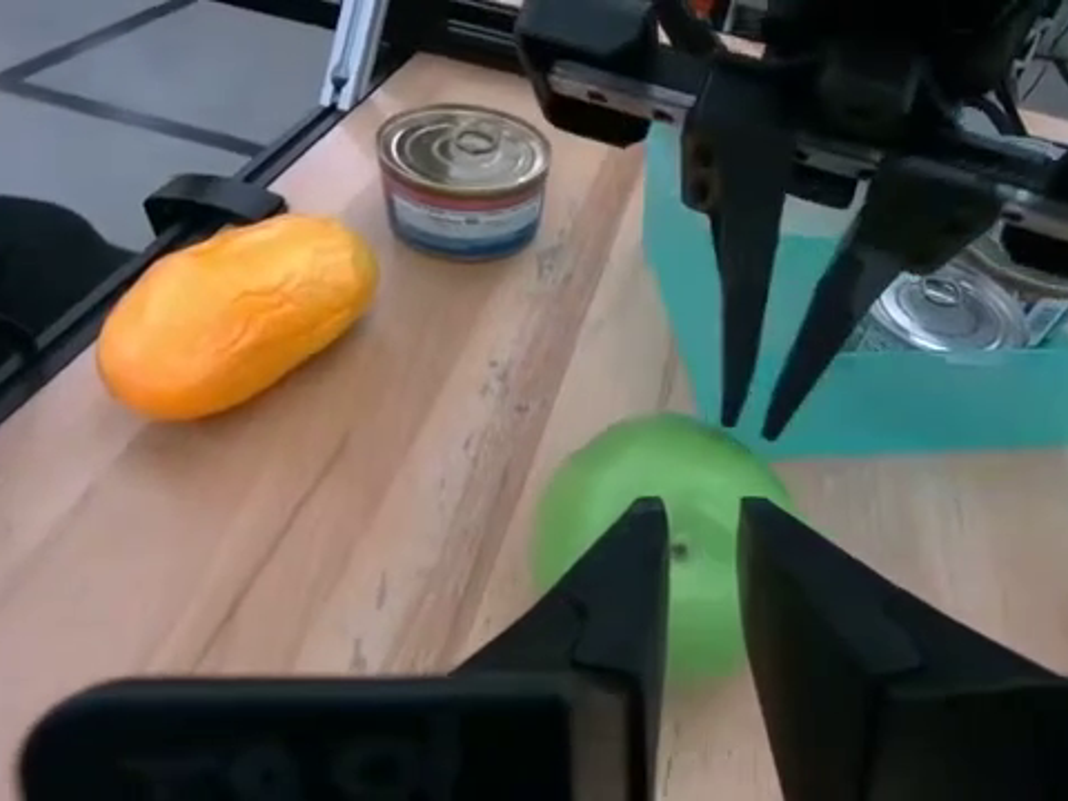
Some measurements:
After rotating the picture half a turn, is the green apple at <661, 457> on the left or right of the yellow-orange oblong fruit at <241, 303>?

left

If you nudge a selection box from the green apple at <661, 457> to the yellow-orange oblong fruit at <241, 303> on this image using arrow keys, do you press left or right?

left

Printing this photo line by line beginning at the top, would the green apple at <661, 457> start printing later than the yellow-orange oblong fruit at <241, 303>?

yes

